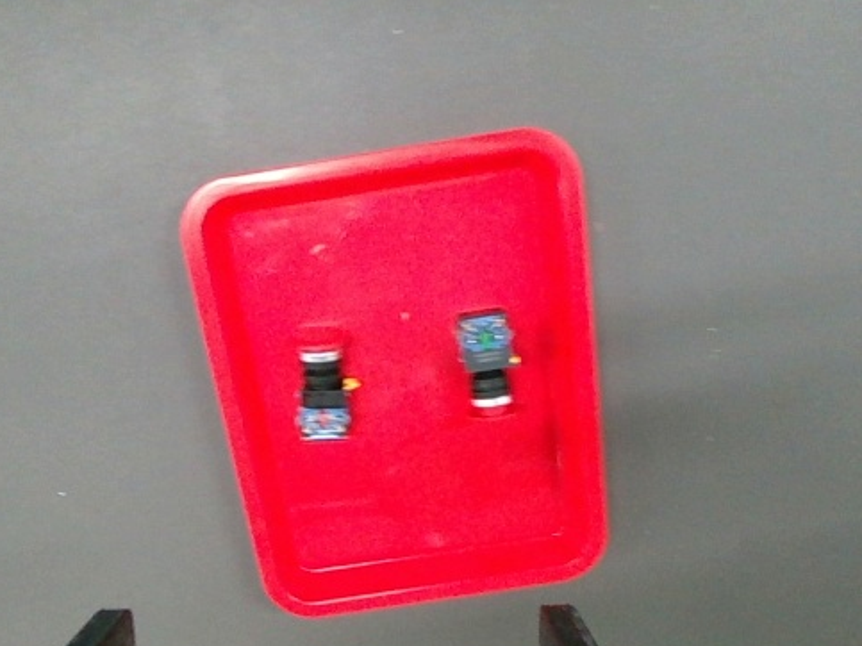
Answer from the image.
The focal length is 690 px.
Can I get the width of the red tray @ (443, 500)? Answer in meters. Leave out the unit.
0.266
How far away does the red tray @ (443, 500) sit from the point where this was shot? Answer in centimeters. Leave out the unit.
53.9
